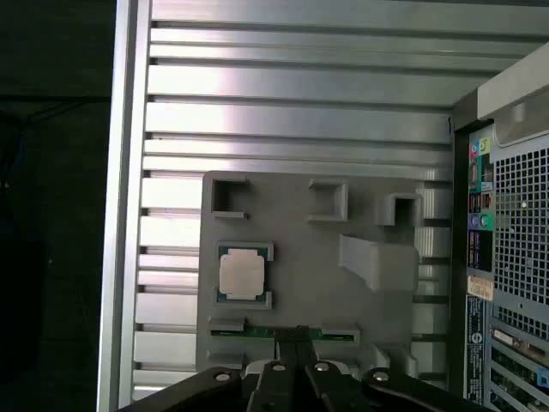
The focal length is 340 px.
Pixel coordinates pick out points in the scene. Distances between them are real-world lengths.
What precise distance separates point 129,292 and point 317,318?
0.641 ft

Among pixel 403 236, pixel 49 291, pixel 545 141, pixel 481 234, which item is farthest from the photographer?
pixel 49 291

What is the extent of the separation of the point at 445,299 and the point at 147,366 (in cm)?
31.7

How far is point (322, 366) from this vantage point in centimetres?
11.4

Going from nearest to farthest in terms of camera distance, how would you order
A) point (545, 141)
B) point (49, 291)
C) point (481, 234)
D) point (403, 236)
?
point (545, 141) → point (481, 234) → point (403, 236) → point (49, 291)

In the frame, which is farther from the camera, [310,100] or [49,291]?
[49,291]

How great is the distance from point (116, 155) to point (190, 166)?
0.257 ft

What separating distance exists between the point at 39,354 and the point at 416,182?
1.40 meters

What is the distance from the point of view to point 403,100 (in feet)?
1.17

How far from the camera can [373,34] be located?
359mm

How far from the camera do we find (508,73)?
0.26m

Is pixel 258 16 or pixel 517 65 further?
pixel 258 16

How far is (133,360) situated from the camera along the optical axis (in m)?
0.35

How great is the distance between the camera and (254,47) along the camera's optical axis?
0.36 meters

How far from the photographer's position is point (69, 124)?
4.002 feet

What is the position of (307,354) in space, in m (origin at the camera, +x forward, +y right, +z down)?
(0.130, 0.013, 0.056)

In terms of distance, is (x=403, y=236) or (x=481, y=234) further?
(x=403, y=236)

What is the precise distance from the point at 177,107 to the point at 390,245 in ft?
0.86

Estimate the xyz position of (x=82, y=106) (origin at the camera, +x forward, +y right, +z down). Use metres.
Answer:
(1.219, -0.686, -0.374)

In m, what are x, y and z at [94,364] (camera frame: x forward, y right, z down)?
(1.197, -0.632, 0.550)

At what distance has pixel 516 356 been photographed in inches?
11.00

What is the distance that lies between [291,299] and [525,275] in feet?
0.65

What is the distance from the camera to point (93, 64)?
1224mm
